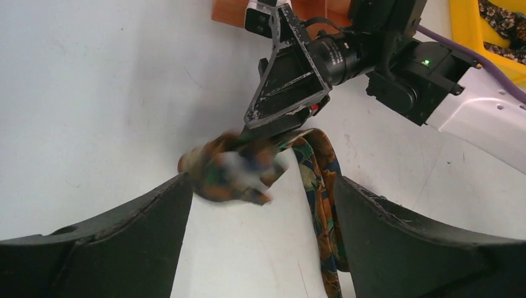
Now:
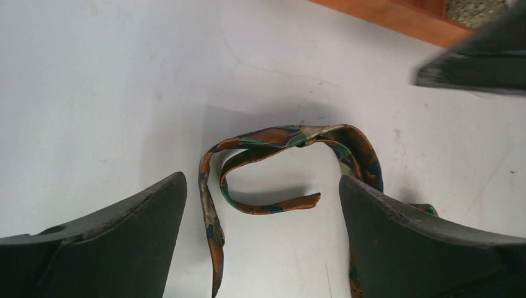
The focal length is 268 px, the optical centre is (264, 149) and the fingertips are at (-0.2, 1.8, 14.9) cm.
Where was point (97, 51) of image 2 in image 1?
[67, 86]
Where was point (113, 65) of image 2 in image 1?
[83, 98]
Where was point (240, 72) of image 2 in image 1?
[202, 95]
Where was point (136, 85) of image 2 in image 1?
[106, 114]
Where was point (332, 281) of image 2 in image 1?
[307, 279]
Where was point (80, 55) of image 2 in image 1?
[51, 91]
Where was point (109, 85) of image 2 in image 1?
[80, 116]
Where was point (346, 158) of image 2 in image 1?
[308, 158]
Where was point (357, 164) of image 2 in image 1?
[317, 164]
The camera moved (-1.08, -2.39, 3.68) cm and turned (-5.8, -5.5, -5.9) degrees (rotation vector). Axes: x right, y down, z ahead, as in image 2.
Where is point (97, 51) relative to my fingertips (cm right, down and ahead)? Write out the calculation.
Match in image 1: (67, 86)
Lens distortion: small
Without the rotation = (67, 86) rotated by (5.8, 5.5, 5.9) degrees = (107, 43)
Shift in x = 107 - 97 = 10 px
Pixels from centre = 107 - 264 = -157 px
Depth = (focal length × move right - pixels from centre × move ahead) / shift = (268 × (-1.08) - (-157) × 3.68) / 10 = (-289.44 - (-577.76)) / 10 = 288.32 / 10 = 28.8 cm
Right of the camera ≈ -18.3 cm
Down from the camera ≈ -10.8 cm
From the fingertips = (right, down, depth) - fingertips = (-18.3, -10.8, 28.8) - (-0.2, 1.8, 14.9) = (-18.1, -12.6, 13.9) cm
Between the fingers? no
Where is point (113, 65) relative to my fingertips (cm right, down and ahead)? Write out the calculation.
Match in image 1: (83, 98)
Lens distortion: small
Without the rotation = (83, 98) rotated by (5.8, 5.5, 5.9) degrees = (121, 56)
Shift in y = 56 - 65 = -9 px, too small to triangulate
Depth by eye ≈ 29.4 cm
Right of the camera ≈ -16.9 cm
Down from the camera ≈ -9.3 cm
From the fingertips = (right, down, depth) - fingertips = (-16.9, -9.3, 29.4) - (-0.2, 1.8, 14.9) = (-16.7, -11.1, 14.5) cm
Between the fingers? no
